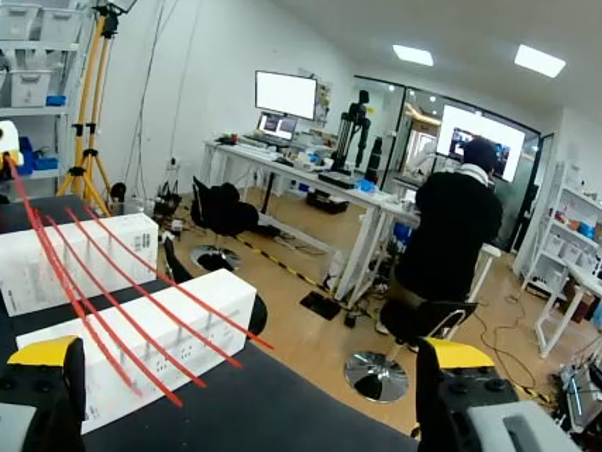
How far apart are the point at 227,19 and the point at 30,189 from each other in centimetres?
266.0

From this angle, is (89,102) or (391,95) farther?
(391,95)

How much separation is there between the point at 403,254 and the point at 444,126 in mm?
1005

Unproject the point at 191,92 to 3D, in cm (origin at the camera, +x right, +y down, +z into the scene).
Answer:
(-109.3, -138.6, 268.3)

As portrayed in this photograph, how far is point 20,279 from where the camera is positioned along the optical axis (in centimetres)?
26.5

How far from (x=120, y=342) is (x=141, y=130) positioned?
2.711 m

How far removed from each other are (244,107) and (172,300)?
3.561 meters

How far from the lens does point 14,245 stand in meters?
0.259

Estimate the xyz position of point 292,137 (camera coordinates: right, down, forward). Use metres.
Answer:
(-0.060, -0.763, 2.489)

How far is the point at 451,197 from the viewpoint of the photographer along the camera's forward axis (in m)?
1.236

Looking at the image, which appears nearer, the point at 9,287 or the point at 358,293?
the point at 9,287

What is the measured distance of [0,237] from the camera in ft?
0.848

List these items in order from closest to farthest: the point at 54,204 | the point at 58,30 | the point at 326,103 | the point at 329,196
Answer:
the point at 54,204 → the point at 58,30 → the point at 329,196 → the point at 326,103

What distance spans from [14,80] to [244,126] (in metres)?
2.816

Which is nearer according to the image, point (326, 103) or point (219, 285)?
point (219, 285)

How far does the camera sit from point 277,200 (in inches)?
155.38

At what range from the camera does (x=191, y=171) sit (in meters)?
3.105

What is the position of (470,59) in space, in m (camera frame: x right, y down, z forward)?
(2.425, -2.178, 3.113)

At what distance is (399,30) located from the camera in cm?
311.5

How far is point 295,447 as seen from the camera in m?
0.272

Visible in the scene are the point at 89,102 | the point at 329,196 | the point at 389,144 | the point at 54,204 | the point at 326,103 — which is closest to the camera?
the point at 54,204

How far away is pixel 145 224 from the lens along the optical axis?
1.442 ft

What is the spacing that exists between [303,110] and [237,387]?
234.6cm
